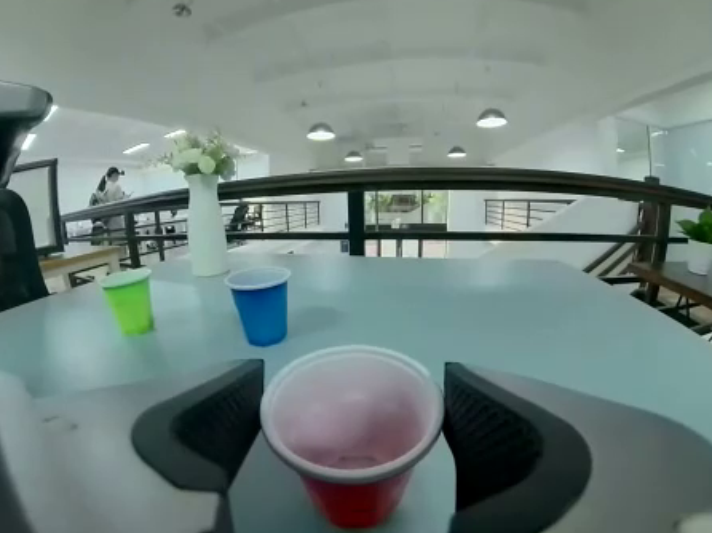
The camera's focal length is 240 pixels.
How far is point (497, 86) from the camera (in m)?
4.060
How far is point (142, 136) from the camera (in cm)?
440.2
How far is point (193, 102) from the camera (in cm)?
313.8
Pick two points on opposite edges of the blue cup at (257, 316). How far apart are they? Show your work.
True span ≈ 9.1 cm
Edge pixels: (257, 268), (257, 345)
Apparent span = 345 - 268 = 77 px
